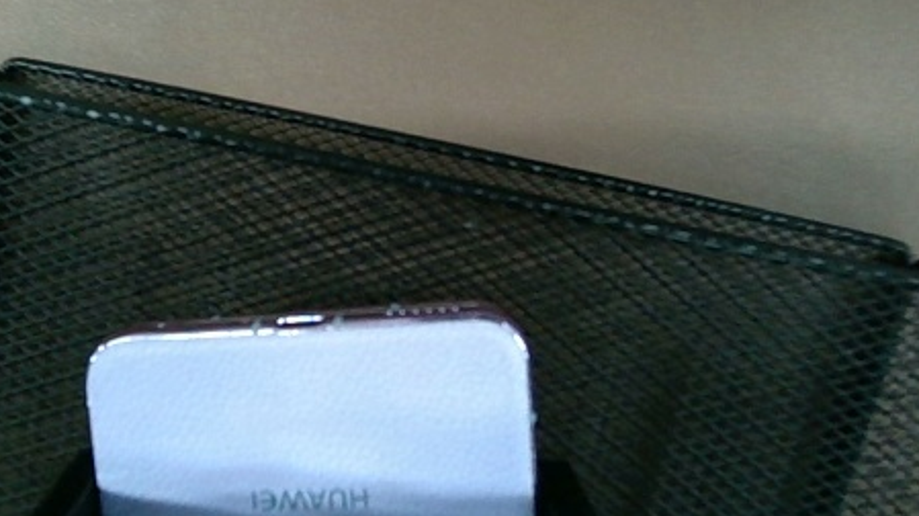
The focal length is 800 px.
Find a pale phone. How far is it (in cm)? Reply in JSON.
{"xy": [314, 474], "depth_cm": 12.6}
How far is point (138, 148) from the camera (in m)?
0.198
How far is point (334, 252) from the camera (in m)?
0.203
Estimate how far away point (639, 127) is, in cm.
20.0
